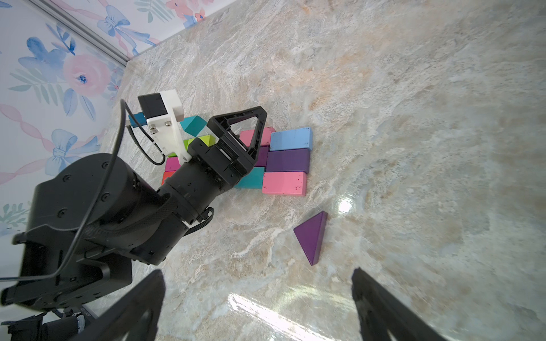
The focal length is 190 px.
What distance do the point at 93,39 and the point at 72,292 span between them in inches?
32.15

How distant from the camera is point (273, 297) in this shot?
24.8 cm

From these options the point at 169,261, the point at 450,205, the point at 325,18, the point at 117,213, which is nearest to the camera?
the point at 117,213

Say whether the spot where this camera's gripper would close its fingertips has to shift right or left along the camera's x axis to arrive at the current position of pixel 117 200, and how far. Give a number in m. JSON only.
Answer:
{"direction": "left", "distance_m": 0.101}

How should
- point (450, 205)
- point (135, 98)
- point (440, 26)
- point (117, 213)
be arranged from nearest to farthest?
point (117, 213)
point (450, 205)
point (440, 26)
point (135, 98)

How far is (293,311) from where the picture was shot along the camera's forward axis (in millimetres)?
232

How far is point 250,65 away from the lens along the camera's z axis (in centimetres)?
37.9

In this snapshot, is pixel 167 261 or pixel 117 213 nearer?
pixel 117 213

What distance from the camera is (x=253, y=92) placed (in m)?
0.36

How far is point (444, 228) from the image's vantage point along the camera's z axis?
18.5cm

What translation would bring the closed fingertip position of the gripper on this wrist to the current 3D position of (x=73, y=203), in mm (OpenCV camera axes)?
(-129, -29, 36)

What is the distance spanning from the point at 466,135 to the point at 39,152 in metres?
0.97

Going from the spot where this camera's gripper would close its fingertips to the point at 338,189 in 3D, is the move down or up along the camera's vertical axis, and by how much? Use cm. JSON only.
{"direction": "up", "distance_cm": 2.8}

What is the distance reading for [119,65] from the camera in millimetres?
736

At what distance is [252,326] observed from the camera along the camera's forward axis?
0.25 meters

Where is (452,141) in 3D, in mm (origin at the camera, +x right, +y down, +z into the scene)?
(200, -28, 199)

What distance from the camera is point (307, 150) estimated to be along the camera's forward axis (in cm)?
26.1

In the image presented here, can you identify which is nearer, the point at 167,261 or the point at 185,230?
the point at 185,230

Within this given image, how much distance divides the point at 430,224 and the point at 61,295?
0.36 metres

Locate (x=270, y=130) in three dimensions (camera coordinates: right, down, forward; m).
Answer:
(0.015, -0.058, 0.298)

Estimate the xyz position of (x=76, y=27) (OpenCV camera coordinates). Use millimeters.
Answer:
(-600, -436, 621)

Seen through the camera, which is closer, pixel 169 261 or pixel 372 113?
pixel 372 113

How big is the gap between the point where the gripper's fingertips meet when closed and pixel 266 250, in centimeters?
18.1

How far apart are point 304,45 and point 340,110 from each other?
0.457 feet

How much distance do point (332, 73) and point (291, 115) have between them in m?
0.08

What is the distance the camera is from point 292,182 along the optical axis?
0.26 metres

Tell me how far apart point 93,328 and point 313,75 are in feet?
1.10
